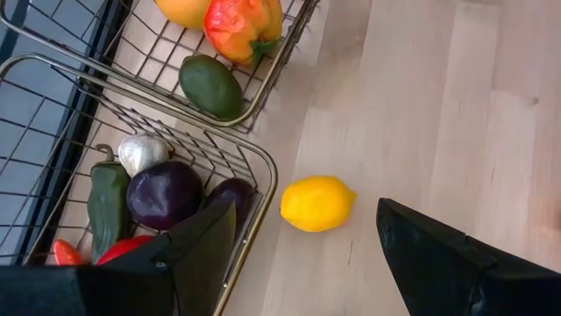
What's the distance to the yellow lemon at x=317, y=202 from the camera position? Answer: Close to 24.9 cm.
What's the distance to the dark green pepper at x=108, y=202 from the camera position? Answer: Close to 27.3 cm.
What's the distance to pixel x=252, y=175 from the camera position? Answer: Close to 28.0 cm.
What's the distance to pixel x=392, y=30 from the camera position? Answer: Close to 31.9 cm.
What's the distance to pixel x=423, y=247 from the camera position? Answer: Close to 7.5 cm.
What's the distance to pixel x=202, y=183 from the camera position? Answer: Close to 30.8 cm.
